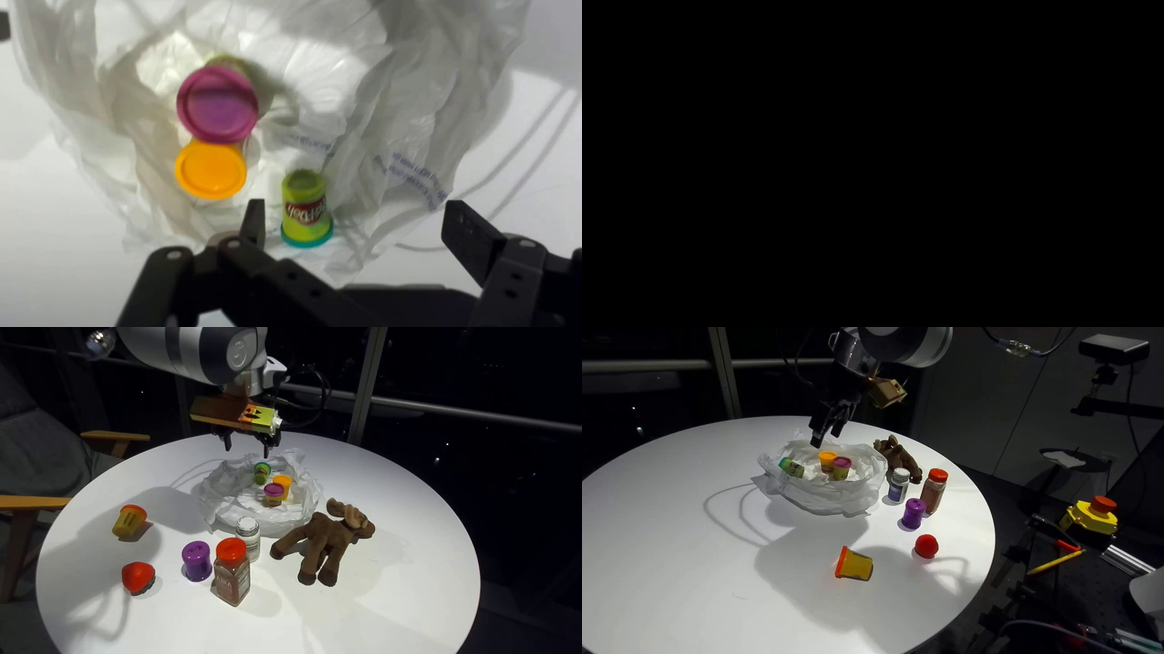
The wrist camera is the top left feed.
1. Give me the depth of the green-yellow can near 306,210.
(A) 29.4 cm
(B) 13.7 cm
A
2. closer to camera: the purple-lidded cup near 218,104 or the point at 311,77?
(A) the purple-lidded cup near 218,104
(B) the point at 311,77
A
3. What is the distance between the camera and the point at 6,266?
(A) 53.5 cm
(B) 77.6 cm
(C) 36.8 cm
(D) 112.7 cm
C
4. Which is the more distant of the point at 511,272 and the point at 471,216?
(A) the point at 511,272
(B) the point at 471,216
B
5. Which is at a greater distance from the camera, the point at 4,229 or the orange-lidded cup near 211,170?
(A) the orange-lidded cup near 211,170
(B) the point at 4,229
B
